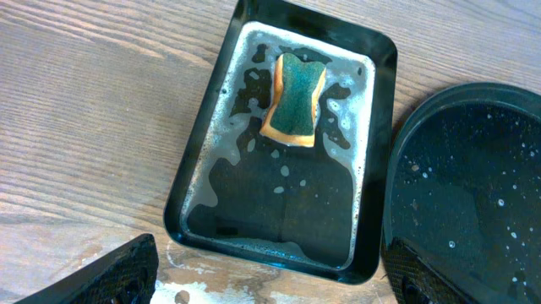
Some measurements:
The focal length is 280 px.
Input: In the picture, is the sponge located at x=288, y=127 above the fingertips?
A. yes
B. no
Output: A
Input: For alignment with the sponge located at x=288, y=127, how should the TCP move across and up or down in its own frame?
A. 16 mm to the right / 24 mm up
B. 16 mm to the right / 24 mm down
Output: B
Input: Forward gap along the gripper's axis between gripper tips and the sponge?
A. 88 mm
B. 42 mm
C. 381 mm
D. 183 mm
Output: D
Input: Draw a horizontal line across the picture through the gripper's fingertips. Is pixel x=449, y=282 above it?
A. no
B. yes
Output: A
